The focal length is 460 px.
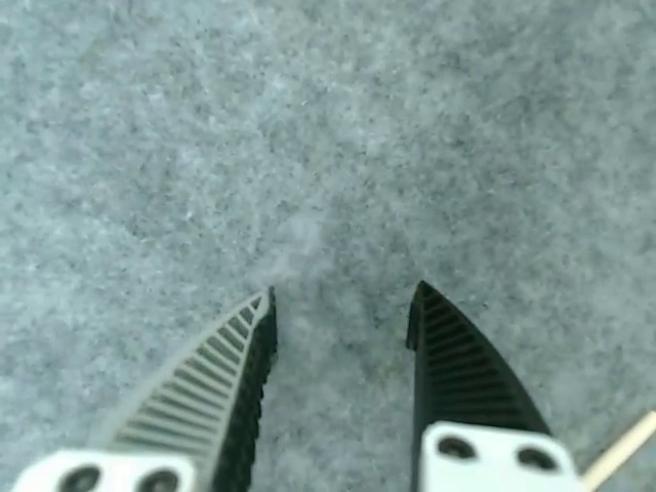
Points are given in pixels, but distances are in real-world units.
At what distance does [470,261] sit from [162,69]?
11.0cm

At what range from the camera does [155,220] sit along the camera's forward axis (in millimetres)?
134

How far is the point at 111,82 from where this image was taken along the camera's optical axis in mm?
128

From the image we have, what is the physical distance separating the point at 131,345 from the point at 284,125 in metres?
0.079

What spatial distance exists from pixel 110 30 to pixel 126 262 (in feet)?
0.209

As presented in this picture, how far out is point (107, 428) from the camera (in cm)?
8.3

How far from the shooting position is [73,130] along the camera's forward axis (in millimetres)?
128

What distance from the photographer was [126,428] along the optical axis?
8.3 cm

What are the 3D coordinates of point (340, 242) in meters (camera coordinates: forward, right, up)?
(0.144, 0.007, 0.001)

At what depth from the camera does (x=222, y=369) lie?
0.327 ft

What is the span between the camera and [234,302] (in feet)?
0.459

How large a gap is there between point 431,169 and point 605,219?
6.3 cm

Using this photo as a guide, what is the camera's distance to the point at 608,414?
0.167 metres

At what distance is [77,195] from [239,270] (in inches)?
1.94

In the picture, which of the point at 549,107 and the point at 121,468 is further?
the point at 549,107

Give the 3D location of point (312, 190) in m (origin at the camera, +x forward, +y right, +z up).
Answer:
(0.140, -0.002, 0.016)

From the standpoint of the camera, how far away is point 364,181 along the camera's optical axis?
0.143 metres

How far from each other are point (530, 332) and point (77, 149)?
152 mm

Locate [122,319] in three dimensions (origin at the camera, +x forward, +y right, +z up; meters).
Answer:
(0.135, -0.057, -0.022)
